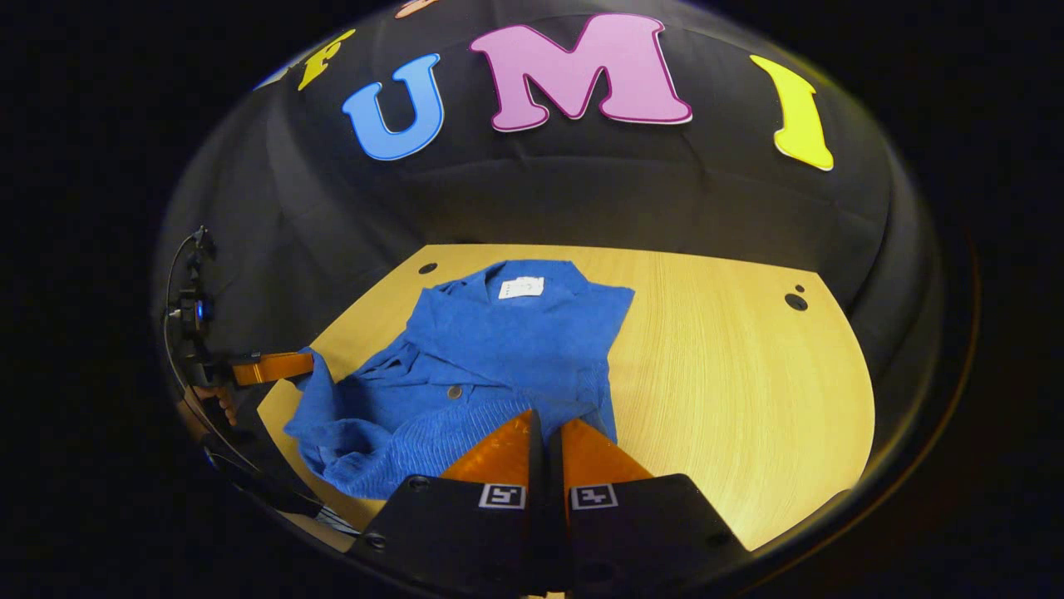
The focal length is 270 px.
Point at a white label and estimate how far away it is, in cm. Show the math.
Location: (520, 288)
Edges: (499, 289), (543, 284)
Apparent size = sqrt((543 - 499)^2 + (289 - 284)^2) = 44 px
Real size ≈ 8.5 cm
Depth = focal length * real size / apparent size = 270 * 8.5 / 44 = 52.2 cm
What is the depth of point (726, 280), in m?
0.417
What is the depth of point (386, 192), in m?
0.622
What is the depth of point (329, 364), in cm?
42.1
